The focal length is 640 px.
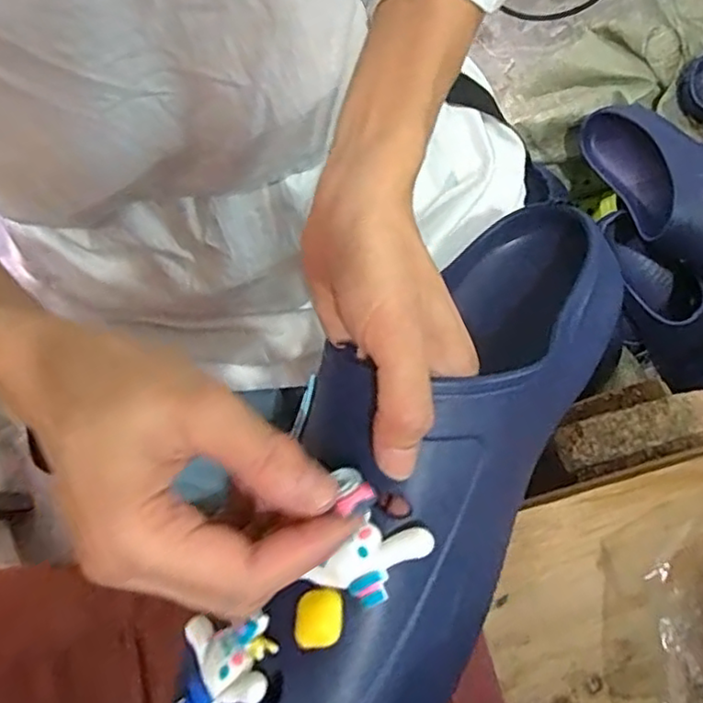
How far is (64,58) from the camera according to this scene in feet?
0.776

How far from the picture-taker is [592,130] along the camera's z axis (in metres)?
0.735

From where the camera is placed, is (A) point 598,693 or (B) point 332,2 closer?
(B) point 332,2

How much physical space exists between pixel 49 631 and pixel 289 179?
272mm

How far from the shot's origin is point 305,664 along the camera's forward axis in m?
0.259

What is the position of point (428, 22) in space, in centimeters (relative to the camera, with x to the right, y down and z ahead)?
(3.9, -16.4, 29.7)

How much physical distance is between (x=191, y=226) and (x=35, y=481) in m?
0.868

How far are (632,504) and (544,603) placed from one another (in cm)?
6.9

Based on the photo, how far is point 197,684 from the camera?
0.913 ft

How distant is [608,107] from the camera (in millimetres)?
713

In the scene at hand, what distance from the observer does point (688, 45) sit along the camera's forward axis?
725mm

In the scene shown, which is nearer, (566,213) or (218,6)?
(218,6)

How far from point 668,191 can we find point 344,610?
58.8 cm

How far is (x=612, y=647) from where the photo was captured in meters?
0.344

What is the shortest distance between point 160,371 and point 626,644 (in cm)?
27.2

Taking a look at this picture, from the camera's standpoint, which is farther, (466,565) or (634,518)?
(634,518)

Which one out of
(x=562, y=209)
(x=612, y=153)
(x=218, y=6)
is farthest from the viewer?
(x=612, y=153)

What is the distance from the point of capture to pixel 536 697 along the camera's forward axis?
1.143 feet

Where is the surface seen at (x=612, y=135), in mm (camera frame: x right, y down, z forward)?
(315, -261, 709)

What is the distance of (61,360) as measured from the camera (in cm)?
24.7

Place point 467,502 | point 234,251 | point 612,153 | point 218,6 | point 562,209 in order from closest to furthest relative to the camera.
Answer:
1. point 218,6
2. point 467,502
3. point 562,209
4. point 234,251
5. point 612,153

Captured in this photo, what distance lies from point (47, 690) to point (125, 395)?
0.220 m

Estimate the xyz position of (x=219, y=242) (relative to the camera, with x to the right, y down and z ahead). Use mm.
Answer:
(-77, -70, 404)
